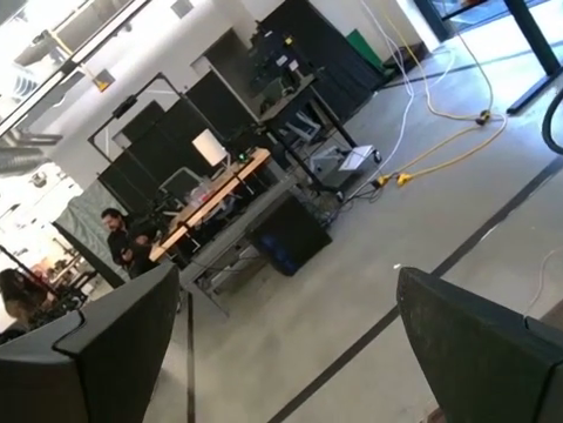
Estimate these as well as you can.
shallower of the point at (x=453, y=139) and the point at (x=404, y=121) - The point at (x=453, y=139)
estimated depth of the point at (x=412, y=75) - 4.92 metres
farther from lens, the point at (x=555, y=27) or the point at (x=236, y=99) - The point at (x=236, y=99)
